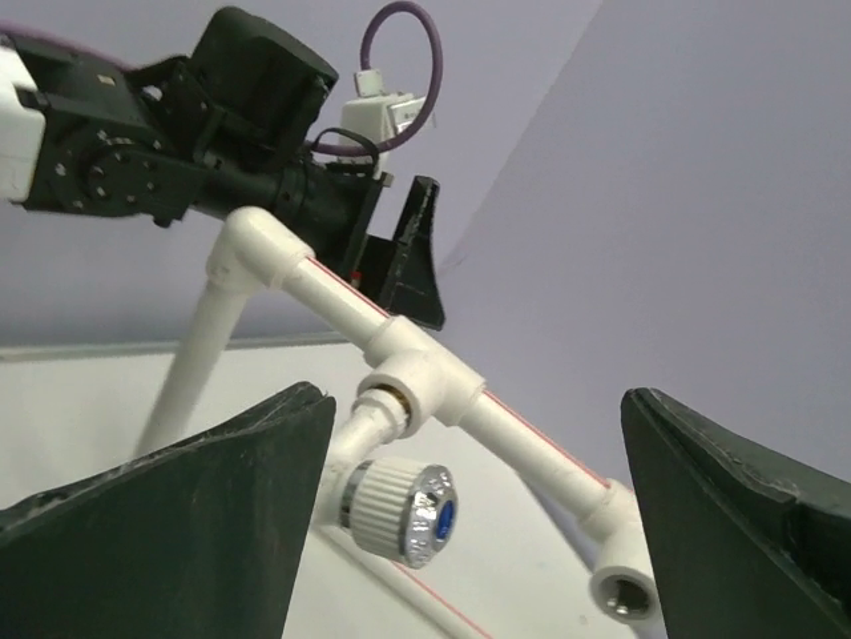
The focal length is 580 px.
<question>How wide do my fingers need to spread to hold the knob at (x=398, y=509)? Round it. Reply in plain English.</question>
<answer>To fit around the knob at (x=398, y=509), the fingers should spread 5 cm.</answer>
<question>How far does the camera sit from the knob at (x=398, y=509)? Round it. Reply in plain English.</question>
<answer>In this image, the depth of the knob at (x=398, y=509) is roughly 22 cm.</answer>
